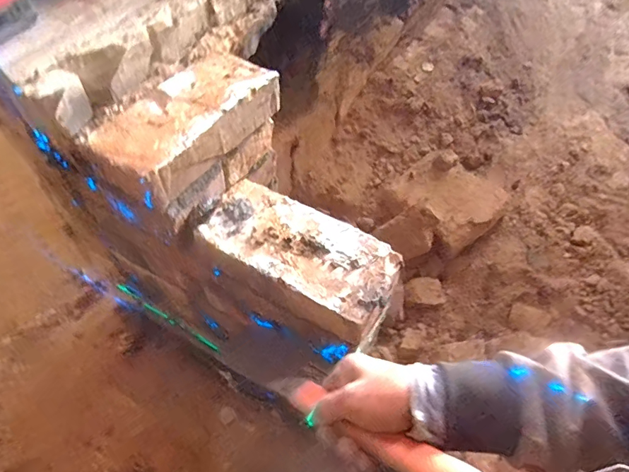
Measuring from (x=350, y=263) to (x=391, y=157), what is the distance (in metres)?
0.73

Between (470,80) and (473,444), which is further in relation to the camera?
(470,80)

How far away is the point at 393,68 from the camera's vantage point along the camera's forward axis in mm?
1286

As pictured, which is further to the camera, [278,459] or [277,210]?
[278,459]

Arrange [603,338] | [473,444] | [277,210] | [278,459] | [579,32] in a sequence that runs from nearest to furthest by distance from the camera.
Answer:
[473,444] → [277,210] → [278,459] → [603,338] → [579,32]

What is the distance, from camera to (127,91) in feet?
1.77

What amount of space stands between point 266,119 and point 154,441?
0.63 metres

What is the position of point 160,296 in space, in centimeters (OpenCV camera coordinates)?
(-27.5, 10.8, 76.0)

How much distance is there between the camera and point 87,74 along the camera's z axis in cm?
51.2

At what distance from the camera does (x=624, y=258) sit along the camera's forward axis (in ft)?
3.34

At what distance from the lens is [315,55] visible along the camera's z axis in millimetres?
968

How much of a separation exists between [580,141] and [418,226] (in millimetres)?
570

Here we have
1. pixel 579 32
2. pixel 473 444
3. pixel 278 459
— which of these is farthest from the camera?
pixel 579 32

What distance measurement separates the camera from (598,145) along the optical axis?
1194mm

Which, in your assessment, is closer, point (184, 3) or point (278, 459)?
point (184, 3)

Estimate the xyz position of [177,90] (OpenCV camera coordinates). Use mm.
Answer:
(-174, -183, 551)

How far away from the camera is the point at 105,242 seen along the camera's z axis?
0.71 m

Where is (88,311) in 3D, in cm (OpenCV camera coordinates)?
(-51.7, 17.3, 96.7)

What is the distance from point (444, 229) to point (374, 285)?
23.09 inches

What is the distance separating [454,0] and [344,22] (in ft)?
2.65

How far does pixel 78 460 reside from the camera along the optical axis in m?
0.76

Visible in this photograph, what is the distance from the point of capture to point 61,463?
0.76 metres

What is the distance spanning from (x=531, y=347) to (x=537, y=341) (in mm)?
16
